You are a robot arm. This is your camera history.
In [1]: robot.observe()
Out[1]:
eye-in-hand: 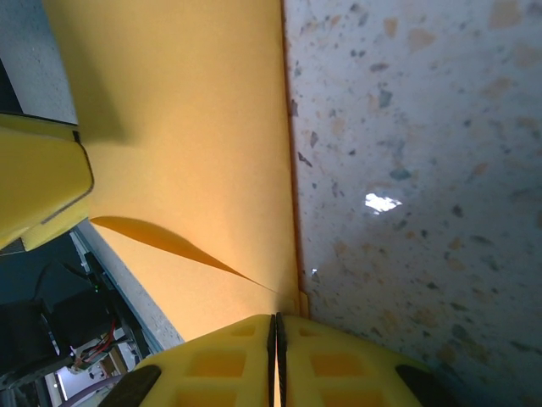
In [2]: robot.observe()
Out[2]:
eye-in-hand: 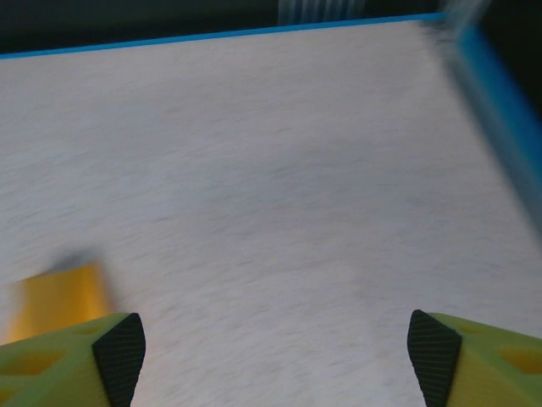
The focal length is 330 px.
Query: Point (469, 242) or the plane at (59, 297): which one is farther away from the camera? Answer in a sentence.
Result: I think point (469, 242).
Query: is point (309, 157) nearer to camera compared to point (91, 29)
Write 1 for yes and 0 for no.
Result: 1
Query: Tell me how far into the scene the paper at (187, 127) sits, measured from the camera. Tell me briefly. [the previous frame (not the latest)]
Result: About 0.093 meters from the camera.
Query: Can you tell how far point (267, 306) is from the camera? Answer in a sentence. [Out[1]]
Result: That's 0.098 meters.
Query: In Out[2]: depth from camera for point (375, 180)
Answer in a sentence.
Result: It's roughly 0.385 meters from the lens.
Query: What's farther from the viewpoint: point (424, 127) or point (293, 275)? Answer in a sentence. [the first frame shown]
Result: Point (293, 275) is further.
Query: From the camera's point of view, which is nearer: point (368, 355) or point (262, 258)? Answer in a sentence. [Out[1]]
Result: Point (368, 355) is in front.
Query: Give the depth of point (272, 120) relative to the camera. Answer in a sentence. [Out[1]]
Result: It's roughly 0.067 meters from the lens.
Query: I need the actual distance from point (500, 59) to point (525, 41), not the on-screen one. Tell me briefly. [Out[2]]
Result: Around 0.037 meters, point to point.
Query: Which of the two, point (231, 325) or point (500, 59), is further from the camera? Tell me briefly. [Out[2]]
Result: point (500, 59)
